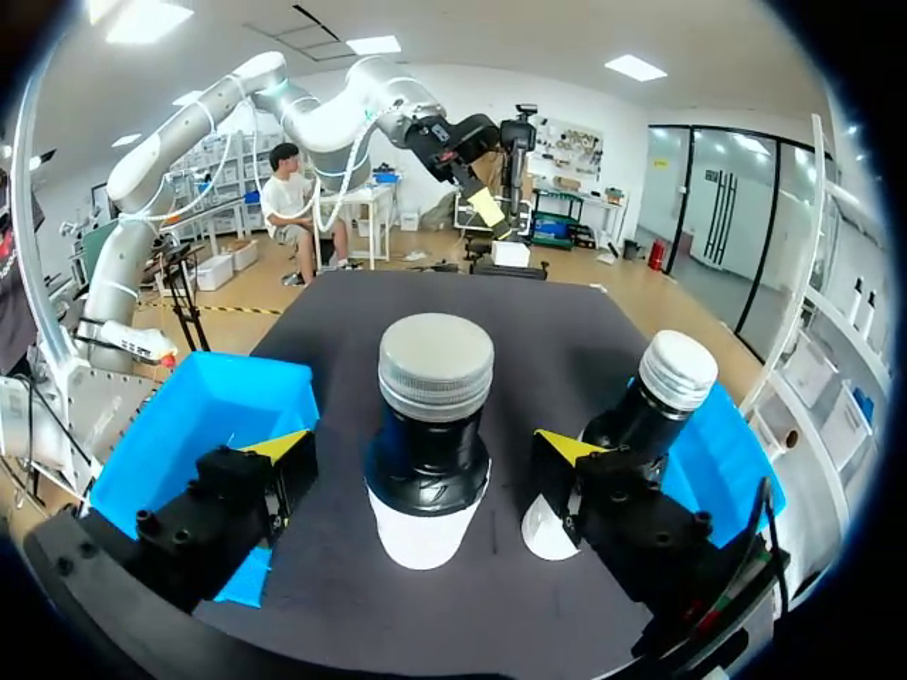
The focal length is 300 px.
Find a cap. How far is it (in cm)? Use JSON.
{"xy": [435, 360], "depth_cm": 9.3}
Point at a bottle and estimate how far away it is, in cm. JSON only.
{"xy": [427, 459], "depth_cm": 10.7}
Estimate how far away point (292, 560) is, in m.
0.168
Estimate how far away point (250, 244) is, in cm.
265.4
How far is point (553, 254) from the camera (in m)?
3.428
